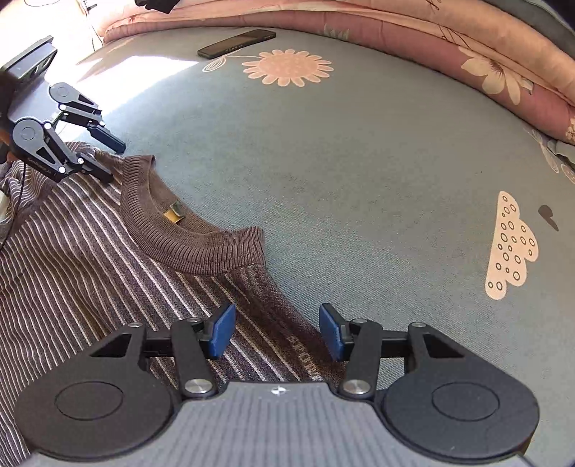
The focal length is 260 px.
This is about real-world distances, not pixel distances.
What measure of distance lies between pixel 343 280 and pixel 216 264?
9.3 cm

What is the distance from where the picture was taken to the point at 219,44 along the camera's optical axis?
0.436 metres

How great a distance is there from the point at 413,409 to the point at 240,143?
277mm

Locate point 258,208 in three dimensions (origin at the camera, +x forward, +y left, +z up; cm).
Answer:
(22.7, 1.7, 3.3)

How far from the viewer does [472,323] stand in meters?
0.163

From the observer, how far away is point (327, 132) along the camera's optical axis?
0.888 ft

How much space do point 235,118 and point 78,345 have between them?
0.298 m

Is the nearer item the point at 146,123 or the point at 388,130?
the point at 388,130

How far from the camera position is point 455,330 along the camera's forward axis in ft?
0.534

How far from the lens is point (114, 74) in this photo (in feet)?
1.488

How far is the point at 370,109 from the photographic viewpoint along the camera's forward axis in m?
0.290

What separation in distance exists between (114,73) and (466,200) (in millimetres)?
729

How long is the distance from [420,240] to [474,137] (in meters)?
0.209

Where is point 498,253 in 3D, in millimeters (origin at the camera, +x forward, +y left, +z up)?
(186, -204, -5)

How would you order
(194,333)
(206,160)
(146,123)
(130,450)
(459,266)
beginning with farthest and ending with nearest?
(146,123) → (206,160) → (459,266) → (194,333) → (130,450)

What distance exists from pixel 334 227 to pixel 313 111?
16.8cm

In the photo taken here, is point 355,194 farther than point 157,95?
No

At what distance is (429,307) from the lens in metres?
0.174

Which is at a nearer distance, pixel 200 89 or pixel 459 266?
pixel 459 266

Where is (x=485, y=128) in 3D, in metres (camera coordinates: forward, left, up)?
(0.274, -0.303, 0.175)

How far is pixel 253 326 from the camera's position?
17.3cm

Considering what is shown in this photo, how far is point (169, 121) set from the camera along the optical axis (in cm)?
30.6

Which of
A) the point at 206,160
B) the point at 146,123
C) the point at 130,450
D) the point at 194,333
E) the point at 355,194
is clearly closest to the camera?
the point at 130,450
